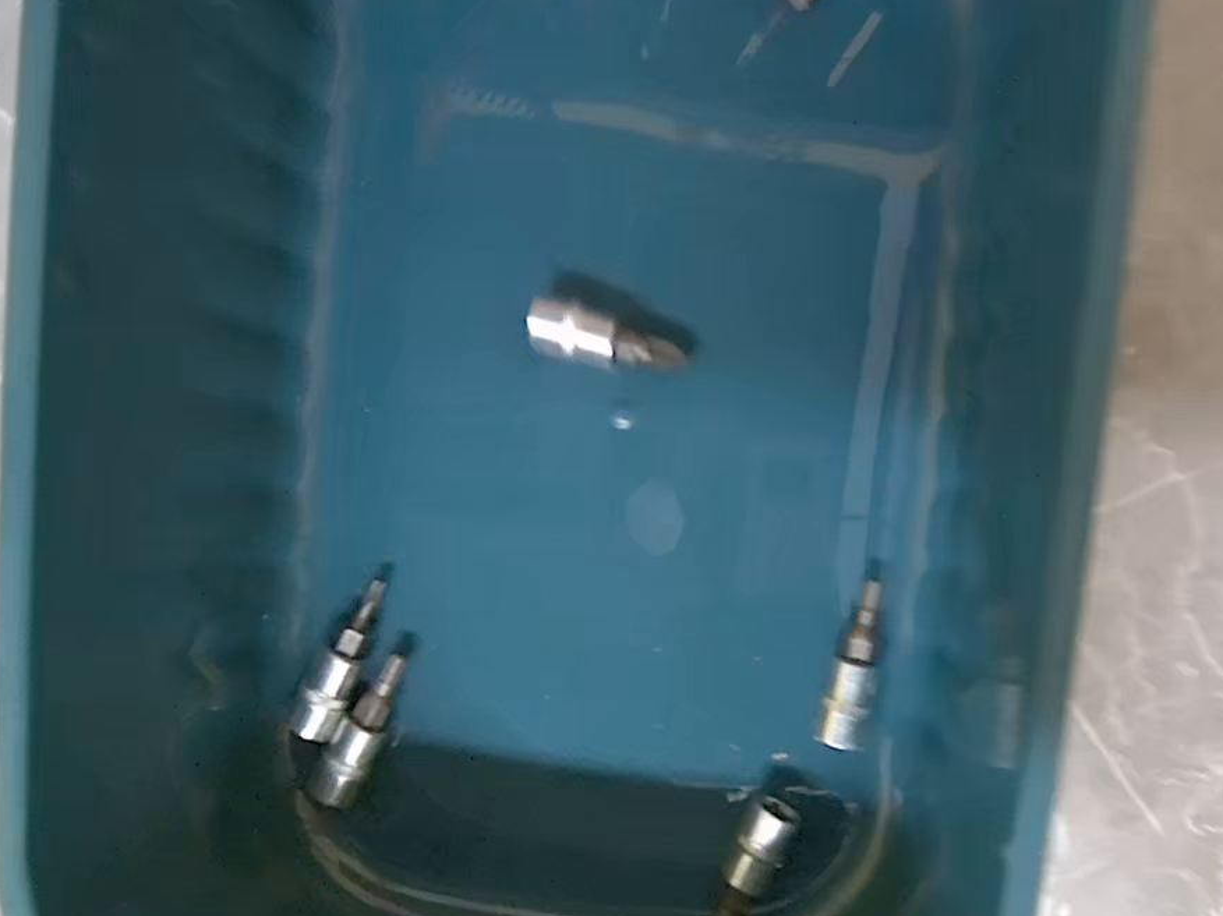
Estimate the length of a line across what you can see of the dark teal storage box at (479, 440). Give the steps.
Actual size ~ 16.6 cm
Edge pixels: (6, 410), (1092, 481)
Apparent size = sqrt((1092 - 6)**2 + (481 - 410)**2) = 1088 px
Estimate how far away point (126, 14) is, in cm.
15.4
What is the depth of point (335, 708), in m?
0.21
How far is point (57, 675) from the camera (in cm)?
15.6
